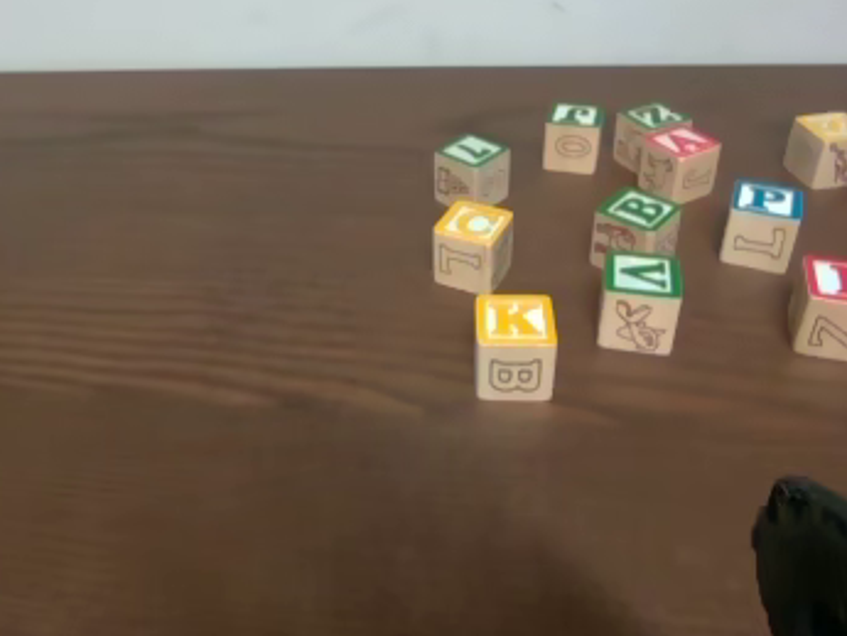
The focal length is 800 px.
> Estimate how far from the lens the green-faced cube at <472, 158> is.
Roughly 16.5 inches
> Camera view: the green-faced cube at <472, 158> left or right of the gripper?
Right
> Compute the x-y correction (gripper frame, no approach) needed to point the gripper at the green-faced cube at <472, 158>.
Right 2.3 inches / down 2.9 inches
